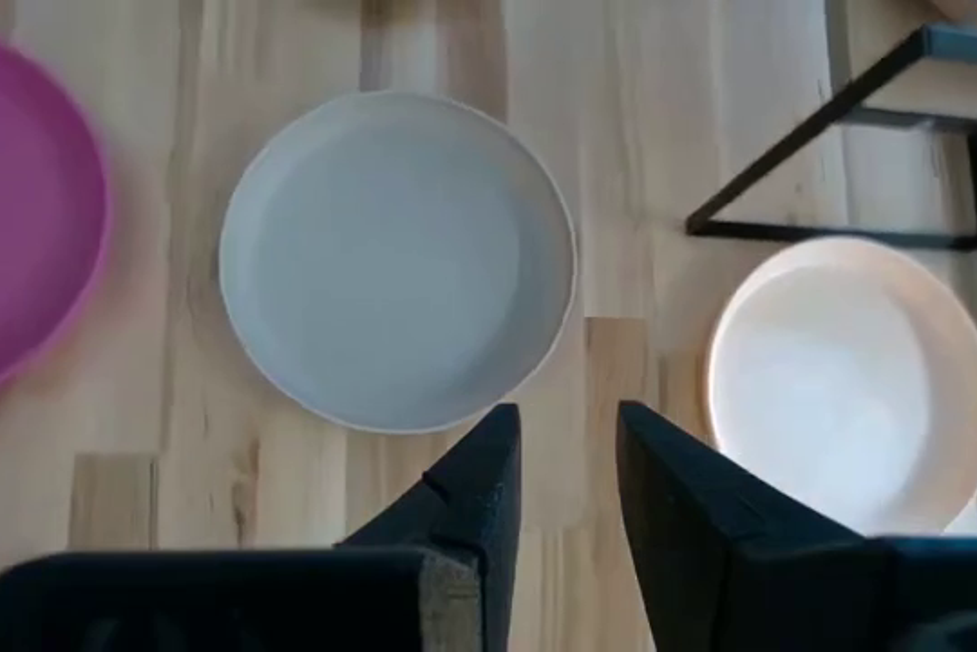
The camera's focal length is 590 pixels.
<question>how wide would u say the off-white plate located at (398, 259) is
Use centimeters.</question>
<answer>Roughly 19cm.</answer>
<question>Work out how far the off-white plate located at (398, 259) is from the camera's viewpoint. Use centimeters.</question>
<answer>The depth is 33cm.</answer>
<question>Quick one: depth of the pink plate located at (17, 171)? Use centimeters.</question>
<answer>31cm, roughly.</answer>
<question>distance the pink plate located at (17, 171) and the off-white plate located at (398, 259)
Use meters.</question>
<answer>It's about 0.20m.</answer>
